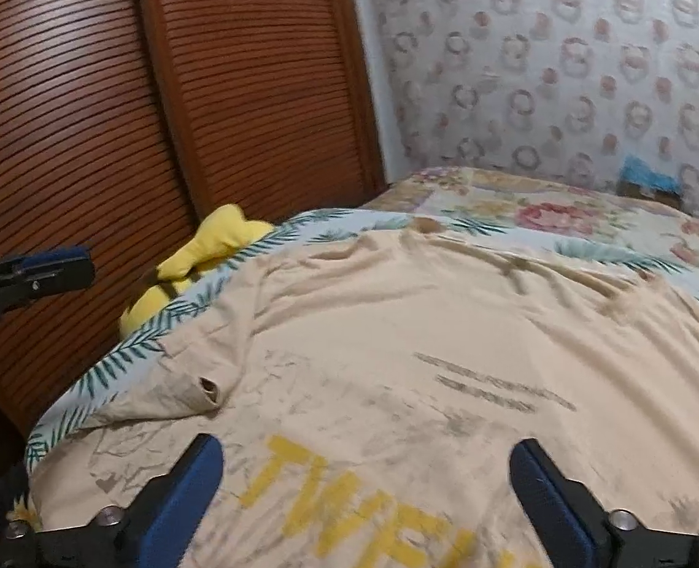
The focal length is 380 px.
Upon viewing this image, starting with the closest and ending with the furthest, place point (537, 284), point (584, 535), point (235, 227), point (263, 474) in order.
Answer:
1. point (584, 535)
2. point (263, 474)
3. point (537, 284)
4. point (235, 227)

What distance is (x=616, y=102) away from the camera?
140.5 centimetres

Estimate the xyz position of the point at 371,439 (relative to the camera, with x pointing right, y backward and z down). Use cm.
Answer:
(1.2, -19.3, 8.4)

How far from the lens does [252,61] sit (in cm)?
90.2

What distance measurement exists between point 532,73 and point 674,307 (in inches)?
76.09

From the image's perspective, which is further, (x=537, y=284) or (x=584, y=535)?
(x=537, y=284)

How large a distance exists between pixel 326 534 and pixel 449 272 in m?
0.236

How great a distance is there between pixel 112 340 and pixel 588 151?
2185 mm

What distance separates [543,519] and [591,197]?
1.417m

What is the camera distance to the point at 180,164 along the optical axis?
32.12 inches

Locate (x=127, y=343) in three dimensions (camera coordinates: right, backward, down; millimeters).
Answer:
(-229, -337, 53)

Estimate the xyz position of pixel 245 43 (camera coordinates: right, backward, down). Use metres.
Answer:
(-0.289, -0.866, -0.677)

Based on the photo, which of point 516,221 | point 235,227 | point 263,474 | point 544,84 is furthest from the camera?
point 544,84

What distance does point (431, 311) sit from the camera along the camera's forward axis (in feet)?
0.915

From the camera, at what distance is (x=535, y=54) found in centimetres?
154.2

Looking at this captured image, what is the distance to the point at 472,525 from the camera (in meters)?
0.137

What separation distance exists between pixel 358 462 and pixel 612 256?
0.993ft

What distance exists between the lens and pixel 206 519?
6.41 inches

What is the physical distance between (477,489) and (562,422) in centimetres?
6.3

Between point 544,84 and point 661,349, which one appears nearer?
point 661,349

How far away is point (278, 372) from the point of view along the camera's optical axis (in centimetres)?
25.3

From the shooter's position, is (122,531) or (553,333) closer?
(122,531)

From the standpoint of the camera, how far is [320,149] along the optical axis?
3.900 feet
